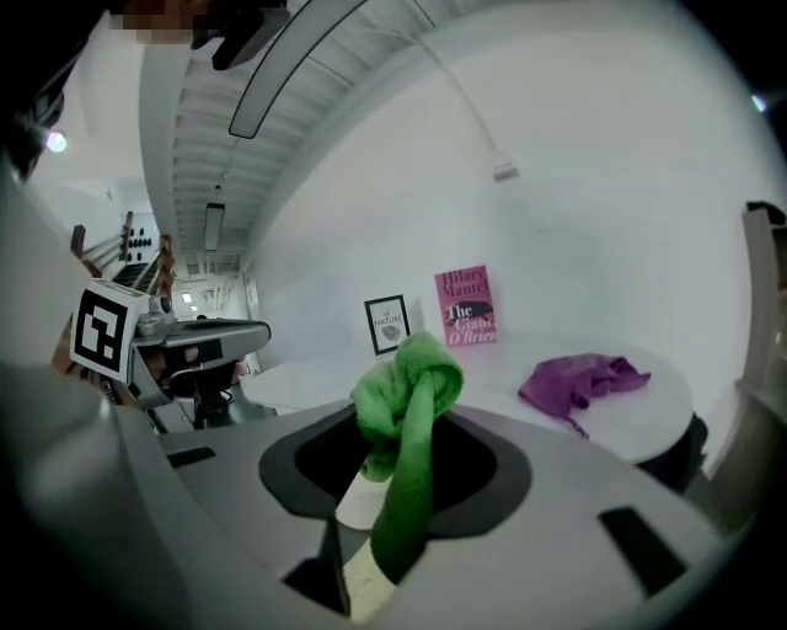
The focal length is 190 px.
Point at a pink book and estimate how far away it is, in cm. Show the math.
Location: (462, 292)
Edge pixels: (442, 311), (491, 302)
Size in the image = sqrt((491 - 442)^2 + (311 - 302)^2) = 50 px
Physical size ≈ 15.1 cm
Distance = focal length * physical size / size in the image = 190 * 15.1 / 50 = 57.4 cm
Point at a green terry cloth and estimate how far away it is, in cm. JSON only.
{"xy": [408, 382], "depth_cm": 9.4}
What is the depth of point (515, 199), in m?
0.480
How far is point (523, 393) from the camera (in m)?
0.218
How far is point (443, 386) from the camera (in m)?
0.091
